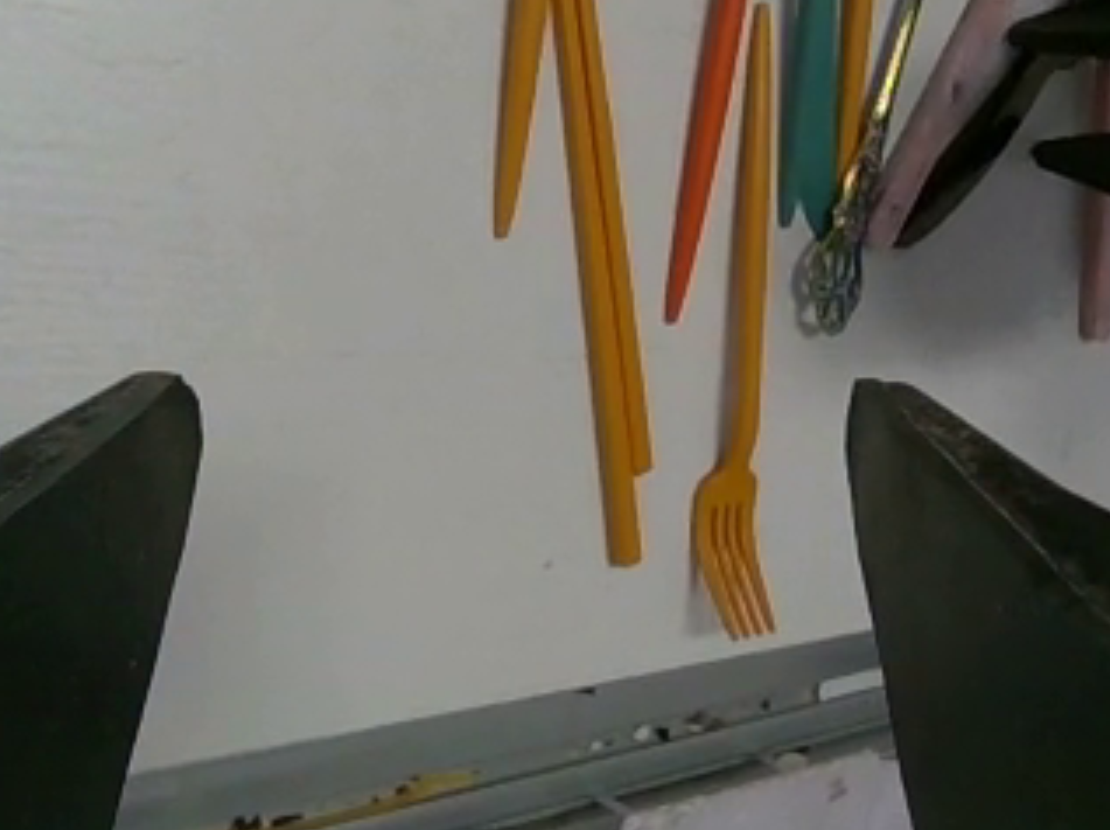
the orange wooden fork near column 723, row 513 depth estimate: 397mm
